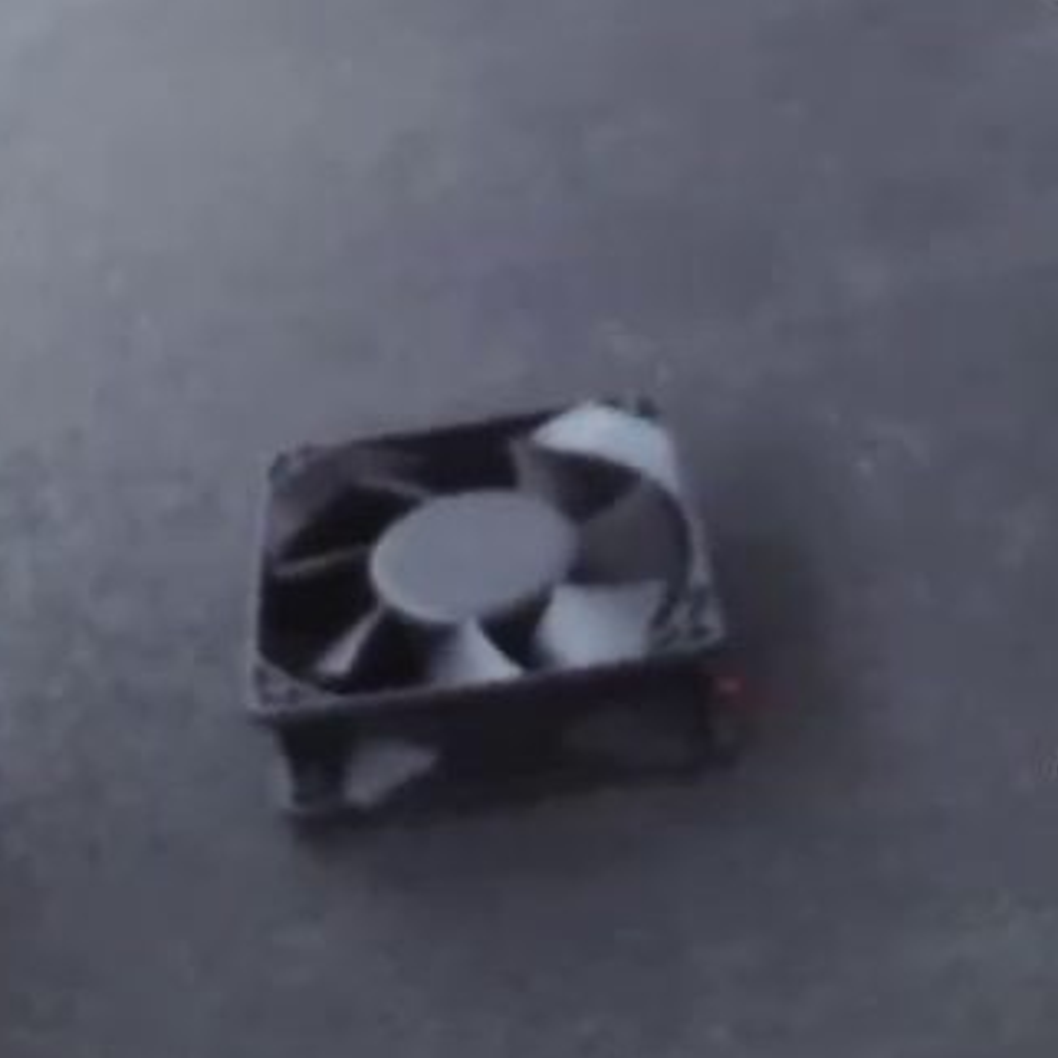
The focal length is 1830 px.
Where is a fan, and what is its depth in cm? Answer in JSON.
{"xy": [484, 609], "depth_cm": 35.9}
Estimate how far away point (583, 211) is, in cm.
56.1
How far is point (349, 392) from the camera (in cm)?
49.6
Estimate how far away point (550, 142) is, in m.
0.606
